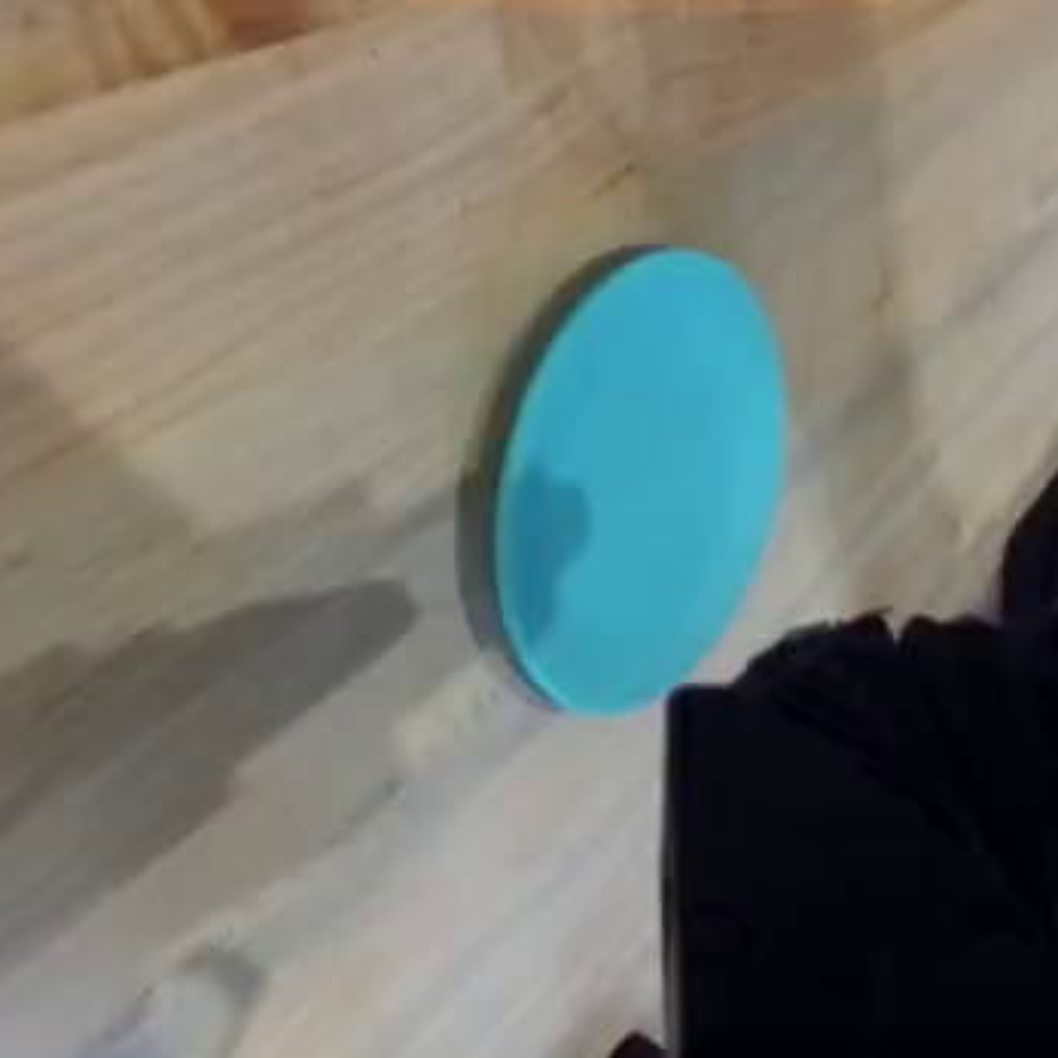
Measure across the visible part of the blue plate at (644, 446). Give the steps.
Real span ≈ 11.3 cm
Edge pixels: (572, 707), (707, 258)
Apparent span = √((707 − 572)² + (707 − 258)²) = 469 px
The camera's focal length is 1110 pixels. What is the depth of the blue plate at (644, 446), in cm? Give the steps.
Distance from the camera = focal length × real span ÷ apparent span = 1110 × 11.3 ÷ 469 = 26.7 cm
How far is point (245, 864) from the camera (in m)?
0.208
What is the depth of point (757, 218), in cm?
29.6
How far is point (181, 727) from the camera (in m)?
0.190
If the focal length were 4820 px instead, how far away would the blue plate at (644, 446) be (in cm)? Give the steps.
Distance from the camera = focal length × real span ÷ apparent span = 4820 × 11.3 ÷ 469 = 116.1 cm
